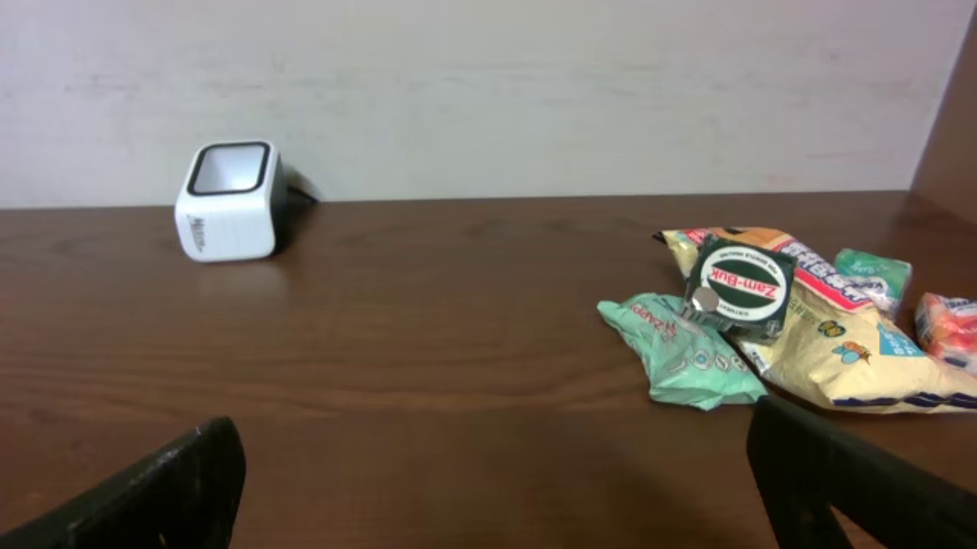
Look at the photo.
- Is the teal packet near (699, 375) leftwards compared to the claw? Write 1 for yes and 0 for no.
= 0
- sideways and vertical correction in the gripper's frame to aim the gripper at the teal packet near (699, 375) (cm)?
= 13.3 right, 11.5 down
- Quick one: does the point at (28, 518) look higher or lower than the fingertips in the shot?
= lower
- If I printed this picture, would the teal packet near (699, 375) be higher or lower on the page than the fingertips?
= higher
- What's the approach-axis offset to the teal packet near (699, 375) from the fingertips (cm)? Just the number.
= 18.2
